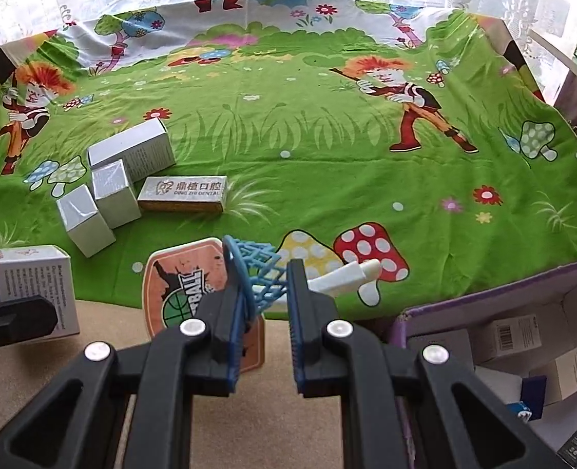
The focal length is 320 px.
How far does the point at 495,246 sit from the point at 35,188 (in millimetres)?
480

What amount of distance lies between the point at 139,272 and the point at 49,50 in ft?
1.75

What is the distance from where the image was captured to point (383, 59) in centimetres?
46.0

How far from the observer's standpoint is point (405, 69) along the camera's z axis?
0.44 metres

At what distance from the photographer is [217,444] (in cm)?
12.8

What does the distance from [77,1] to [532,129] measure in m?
0.93

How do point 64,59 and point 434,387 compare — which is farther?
point 64,59

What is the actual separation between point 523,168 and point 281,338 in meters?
0.32

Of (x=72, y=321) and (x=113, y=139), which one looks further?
(x=113, y=139)

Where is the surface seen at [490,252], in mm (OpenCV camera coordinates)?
(176, 22, 236)

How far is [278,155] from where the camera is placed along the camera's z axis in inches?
12.22

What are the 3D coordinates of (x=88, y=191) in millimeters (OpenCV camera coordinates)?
(-172, -32, 230)

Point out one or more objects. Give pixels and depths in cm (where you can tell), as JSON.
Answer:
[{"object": "orange backboard", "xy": [181, 291], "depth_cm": 12.7}, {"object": "toy basketball hoop", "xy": [256, 270]}, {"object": "purple open box", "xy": [536, 357]}]

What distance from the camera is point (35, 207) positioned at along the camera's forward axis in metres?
0.27

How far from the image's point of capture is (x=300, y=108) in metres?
0.36

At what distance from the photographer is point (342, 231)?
0.26 m

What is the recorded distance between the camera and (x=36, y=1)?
0.42 meters

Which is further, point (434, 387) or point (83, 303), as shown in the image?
point (83, 303)
